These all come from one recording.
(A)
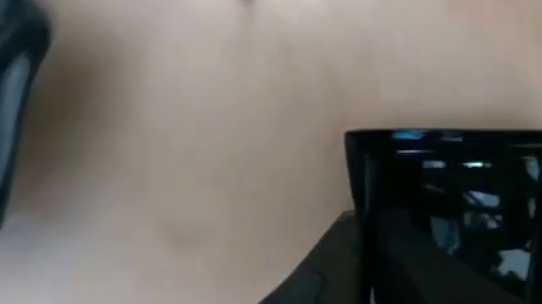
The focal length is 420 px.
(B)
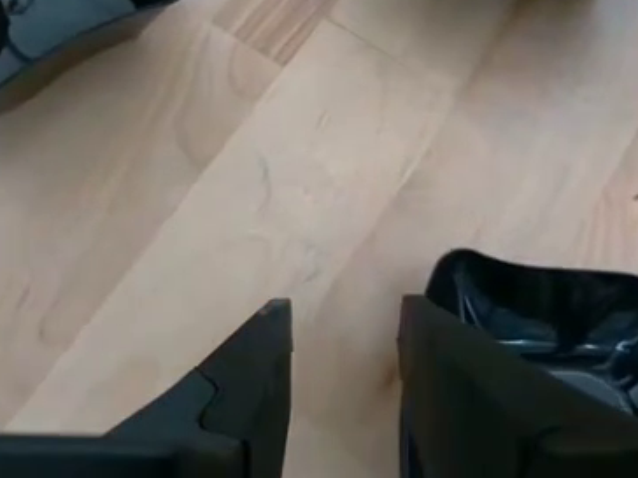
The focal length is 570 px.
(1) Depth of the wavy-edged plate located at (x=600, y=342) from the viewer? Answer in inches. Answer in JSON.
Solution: {"result_in": 5.3}
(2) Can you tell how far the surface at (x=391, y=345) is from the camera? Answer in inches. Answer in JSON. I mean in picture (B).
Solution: {"result_in": 5.9}
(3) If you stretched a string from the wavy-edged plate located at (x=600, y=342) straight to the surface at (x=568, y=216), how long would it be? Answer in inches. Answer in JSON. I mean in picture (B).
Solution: {"result_in": 1.6}
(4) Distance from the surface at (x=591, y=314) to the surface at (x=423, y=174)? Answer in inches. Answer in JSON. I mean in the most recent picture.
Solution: {"result_in": 2.2}
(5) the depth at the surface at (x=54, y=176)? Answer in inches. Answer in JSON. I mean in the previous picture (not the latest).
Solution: {"result_in": 4.3}
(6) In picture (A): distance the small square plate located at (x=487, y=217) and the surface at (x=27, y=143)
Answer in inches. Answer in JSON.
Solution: {"result_in": 4.5}
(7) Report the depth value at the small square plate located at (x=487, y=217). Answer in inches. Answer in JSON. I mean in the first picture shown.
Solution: {"result_in": 3.8}
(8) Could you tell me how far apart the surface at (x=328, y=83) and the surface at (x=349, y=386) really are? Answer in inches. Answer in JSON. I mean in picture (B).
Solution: {"result_in": 3.3}
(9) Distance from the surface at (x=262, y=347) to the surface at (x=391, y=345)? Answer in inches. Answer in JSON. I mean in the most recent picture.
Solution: {"result_in": 2.9}
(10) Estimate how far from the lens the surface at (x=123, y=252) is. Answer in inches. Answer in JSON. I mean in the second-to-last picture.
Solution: {"result_in": 4.5}
